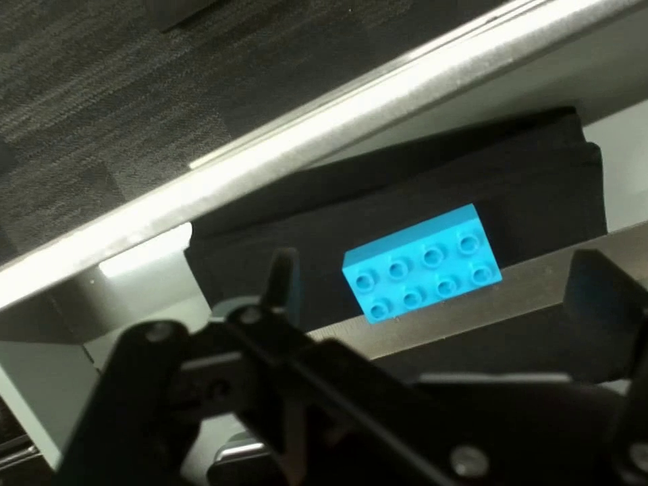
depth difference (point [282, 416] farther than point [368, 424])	24 millimetres
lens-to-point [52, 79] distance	1171 millimetres
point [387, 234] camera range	256 millimetres
